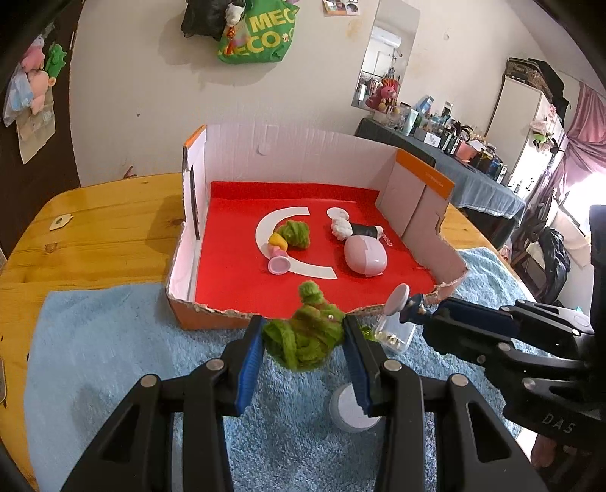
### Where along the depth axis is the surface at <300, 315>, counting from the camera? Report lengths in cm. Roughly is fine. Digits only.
11

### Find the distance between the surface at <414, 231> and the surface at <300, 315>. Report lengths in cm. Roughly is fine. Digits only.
24

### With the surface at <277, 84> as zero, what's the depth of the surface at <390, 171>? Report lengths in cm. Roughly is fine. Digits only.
-63

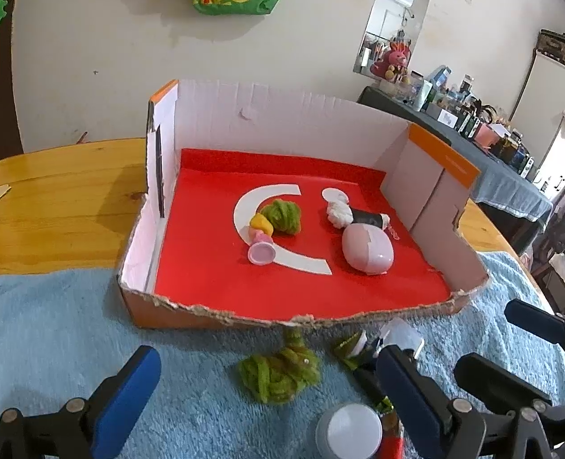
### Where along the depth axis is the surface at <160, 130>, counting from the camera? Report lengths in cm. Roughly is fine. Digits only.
19

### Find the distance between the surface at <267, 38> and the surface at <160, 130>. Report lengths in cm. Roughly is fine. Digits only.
116

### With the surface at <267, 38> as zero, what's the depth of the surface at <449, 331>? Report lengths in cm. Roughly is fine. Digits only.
-83

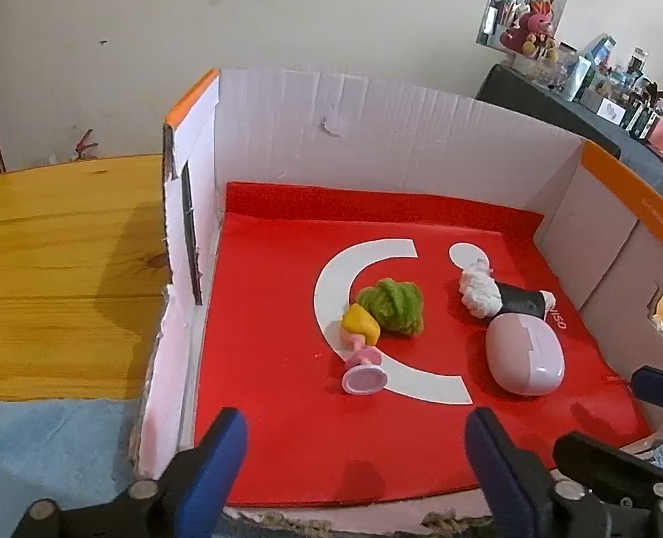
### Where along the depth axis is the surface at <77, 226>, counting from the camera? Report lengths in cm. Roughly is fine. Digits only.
26

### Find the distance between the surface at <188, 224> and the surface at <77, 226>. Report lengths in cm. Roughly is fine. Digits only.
16

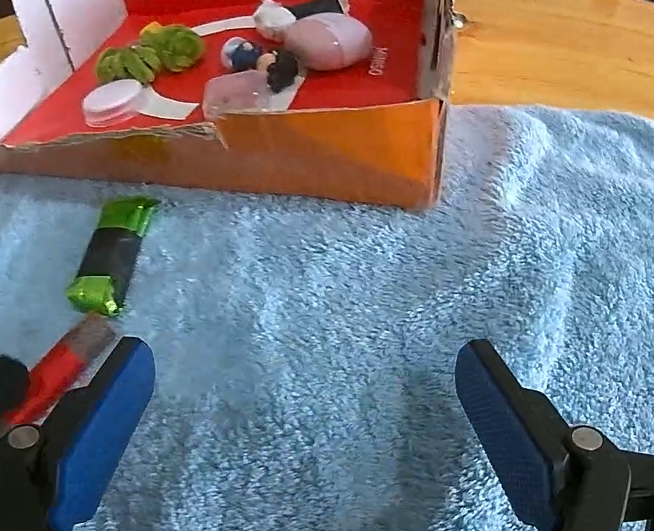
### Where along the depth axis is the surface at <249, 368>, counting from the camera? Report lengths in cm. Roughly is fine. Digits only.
15

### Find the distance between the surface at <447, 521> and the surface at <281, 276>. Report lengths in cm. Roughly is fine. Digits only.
10

